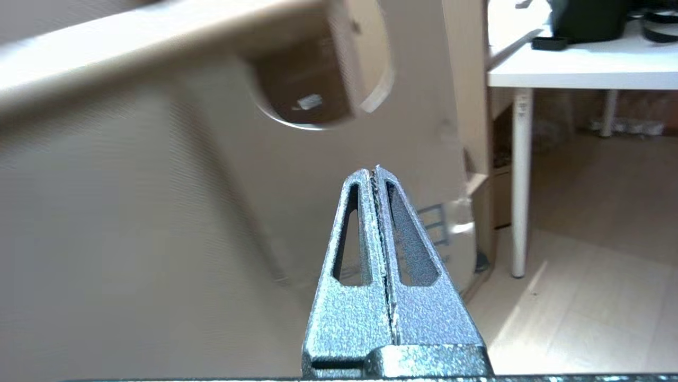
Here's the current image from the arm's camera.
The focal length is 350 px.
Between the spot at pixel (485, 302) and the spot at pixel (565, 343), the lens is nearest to the spot at pixel (565, 343).
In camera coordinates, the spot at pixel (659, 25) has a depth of 0.745 m.
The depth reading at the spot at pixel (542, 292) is 1.123 m.
